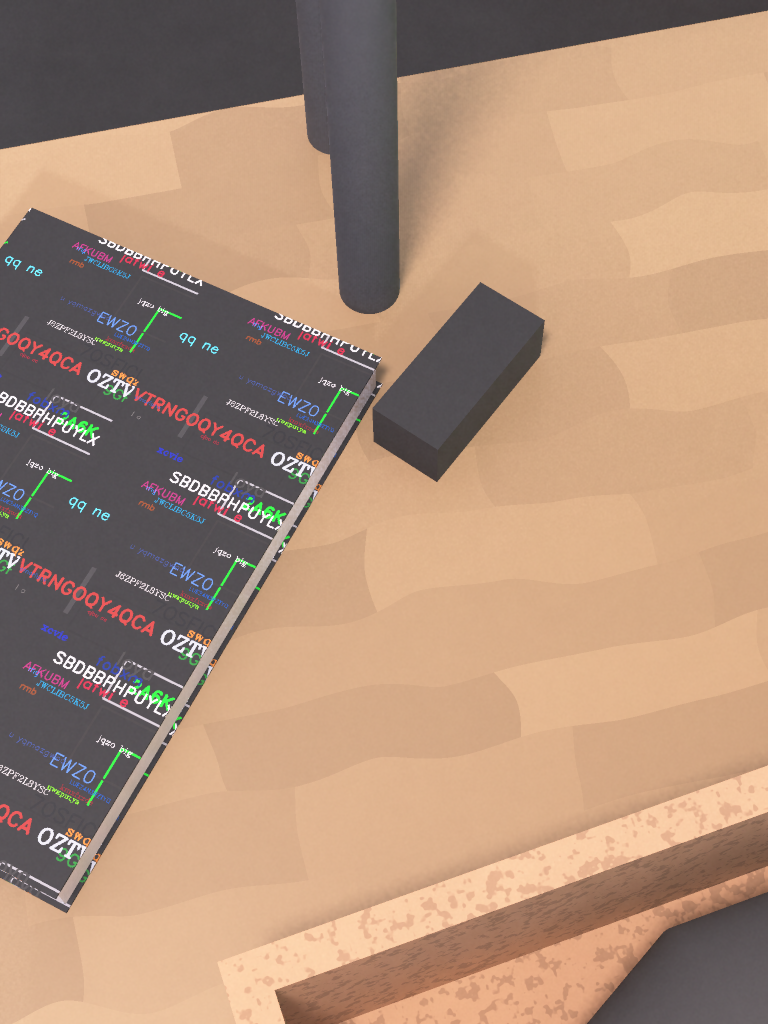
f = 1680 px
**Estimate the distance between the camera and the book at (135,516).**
The book at (135,516) sits about 0.544 meters away.

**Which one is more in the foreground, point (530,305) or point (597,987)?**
Point (597,987) is closer to the camera.

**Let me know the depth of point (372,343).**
0.594 meters, roughly.

